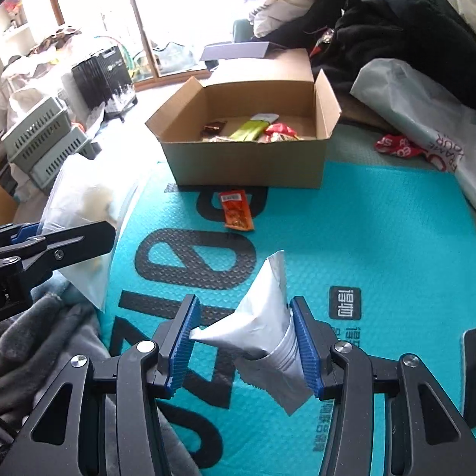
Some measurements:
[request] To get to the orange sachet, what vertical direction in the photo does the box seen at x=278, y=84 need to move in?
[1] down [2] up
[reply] 1
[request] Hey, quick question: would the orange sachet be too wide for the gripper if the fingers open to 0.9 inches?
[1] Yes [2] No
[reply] 1
